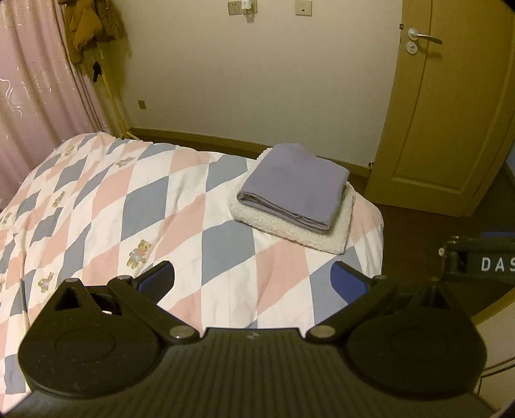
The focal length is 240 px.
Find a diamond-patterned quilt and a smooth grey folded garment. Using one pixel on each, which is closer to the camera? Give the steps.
Diamond-patterned quilt: pixel (145, 209), depth ≈ 62.6 cm
Smooth grey folded garment: pixel (294, 185), depth ≈ 51.9 cm
Depths: 51.9 < 62.6
Answer: smooth grey folded garment
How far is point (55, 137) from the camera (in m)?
1.293
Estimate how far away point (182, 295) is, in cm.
48.6
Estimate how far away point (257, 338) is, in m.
0.060
